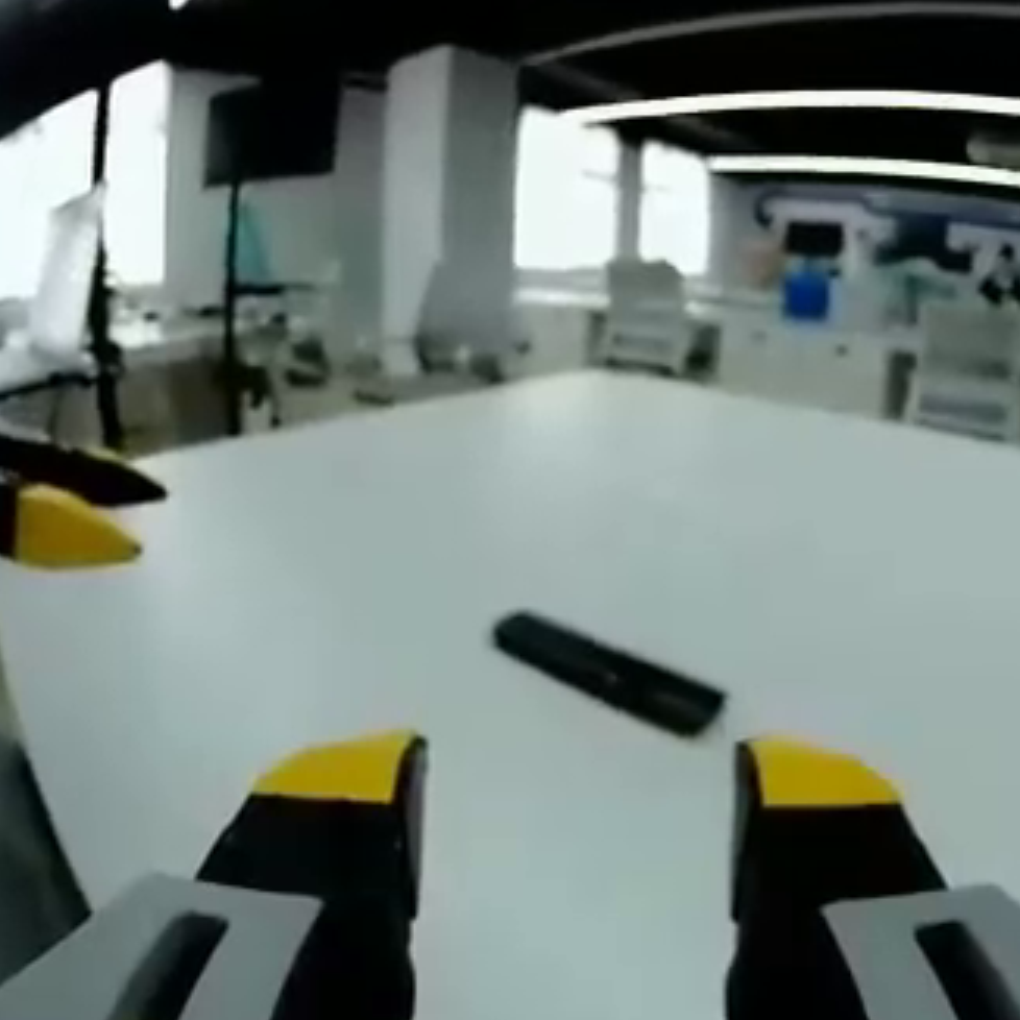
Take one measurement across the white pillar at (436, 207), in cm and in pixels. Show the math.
Real size: about 84.3 cm
Edges: (382, 206), (511, 210)
Apparent size = sqrt((511 - 382)^2 + (210 - 206)^2) = 129 px
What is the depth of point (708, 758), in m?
0.304
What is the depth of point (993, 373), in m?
2.240
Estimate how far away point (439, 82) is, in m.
3.737
